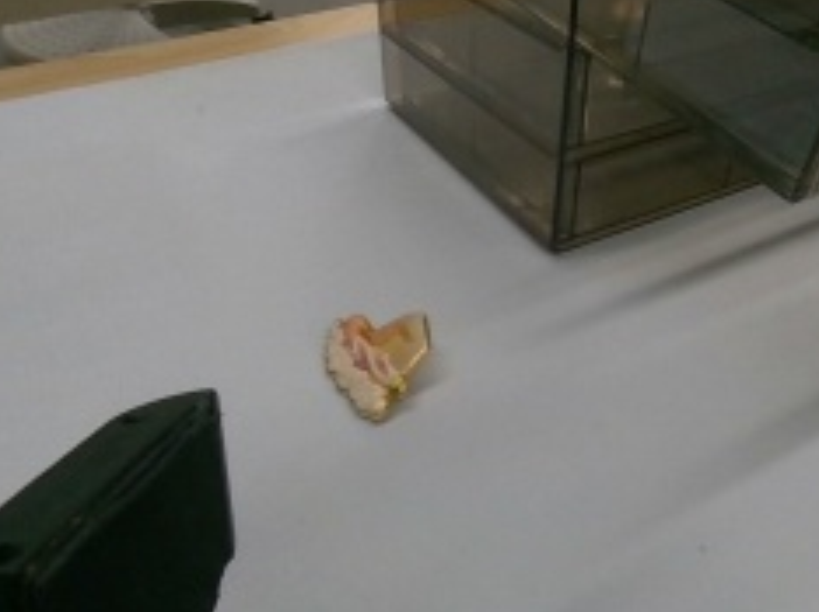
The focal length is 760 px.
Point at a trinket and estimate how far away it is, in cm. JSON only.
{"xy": [379, 365], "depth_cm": 21.4}
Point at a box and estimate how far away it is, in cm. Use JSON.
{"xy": [656, 75], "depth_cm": 20.0}
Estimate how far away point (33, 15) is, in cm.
119.6
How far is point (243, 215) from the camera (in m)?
0.281
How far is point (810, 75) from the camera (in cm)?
15.7
